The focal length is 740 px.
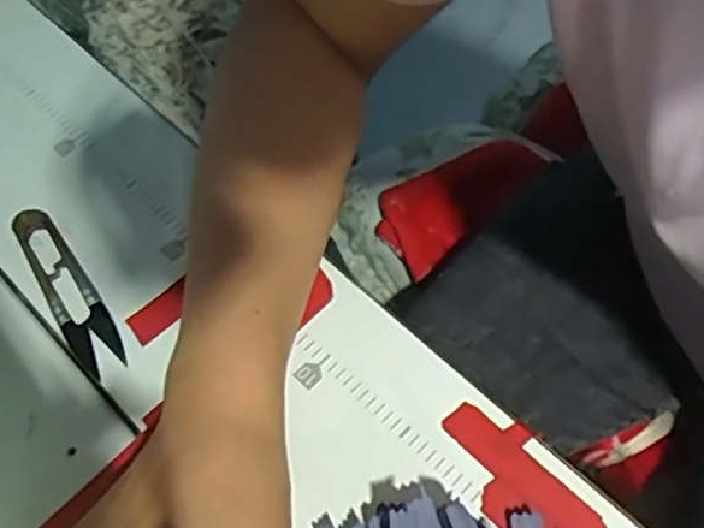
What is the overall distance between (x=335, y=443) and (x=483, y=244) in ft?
0.919

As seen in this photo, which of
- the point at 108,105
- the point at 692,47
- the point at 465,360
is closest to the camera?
the point at 692,47

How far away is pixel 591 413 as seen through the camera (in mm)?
525

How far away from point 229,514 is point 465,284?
0.319 meters

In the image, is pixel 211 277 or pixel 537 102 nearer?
pixel 211 277

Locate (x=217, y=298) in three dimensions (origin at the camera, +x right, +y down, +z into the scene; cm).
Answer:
(-5.3, 1.4, 29.1)

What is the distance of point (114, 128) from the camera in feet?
1.379

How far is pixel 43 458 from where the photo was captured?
12.68 inches

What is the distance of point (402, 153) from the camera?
681 millimetres

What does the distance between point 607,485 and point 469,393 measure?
33.6 cm

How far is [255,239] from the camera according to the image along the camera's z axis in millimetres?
310

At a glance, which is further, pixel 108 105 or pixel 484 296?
pixel 484 296

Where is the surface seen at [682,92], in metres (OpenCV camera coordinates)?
(0.115, -0.060, 0.261)

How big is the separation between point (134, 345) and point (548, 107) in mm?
493

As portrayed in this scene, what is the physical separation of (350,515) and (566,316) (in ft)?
0.844

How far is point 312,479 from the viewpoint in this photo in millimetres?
315

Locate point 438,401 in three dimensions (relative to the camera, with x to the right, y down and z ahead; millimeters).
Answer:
(38, 61, 328)

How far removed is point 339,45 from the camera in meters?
0.390

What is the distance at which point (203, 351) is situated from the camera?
28.2 cm

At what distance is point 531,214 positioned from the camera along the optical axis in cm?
58.6

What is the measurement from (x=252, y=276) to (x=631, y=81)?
6.41 inches

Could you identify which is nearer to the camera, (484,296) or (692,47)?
(692,47)

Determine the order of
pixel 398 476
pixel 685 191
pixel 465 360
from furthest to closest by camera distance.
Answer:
pixel 465 360, pixel 398 476, pixel 685 191
